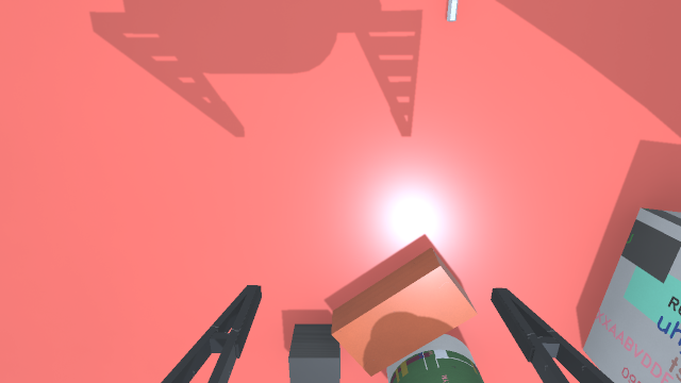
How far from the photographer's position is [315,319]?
0.228 metres

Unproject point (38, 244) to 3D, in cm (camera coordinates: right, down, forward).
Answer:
(-17.7, 3.1, 21.2)

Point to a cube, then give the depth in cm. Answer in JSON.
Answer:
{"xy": [314, 354], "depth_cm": 20.4}

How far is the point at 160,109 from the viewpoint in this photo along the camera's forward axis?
0.614ft

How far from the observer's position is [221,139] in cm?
19.2

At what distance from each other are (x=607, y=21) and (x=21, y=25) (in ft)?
0.921

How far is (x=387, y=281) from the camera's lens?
212 mm

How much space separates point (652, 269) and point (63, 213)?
0.323 m

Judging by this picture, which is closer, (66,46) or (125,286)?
(66,46)

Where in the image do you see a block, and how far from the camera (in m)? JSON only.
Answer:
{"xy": [401, 313], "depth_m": 0.201}

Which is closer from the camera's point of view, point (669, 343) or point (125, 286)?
point (669, 343)

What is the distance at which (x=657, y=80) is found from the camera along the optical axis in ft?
0.593

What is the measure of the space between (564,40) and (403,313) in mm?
160

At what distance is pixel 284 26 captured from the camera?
0.571 ft

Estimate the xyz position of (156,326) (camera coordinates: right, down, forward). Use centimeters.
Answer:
(-11.7, 8.6, 23.0)

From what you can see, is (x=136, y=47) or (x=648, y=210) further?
(x=648, y=210)

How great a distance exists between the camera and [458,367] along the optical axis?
8.04 inches

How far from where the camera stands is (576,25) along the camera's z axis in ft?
0.568

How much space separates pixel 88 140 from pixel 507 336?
0.271m
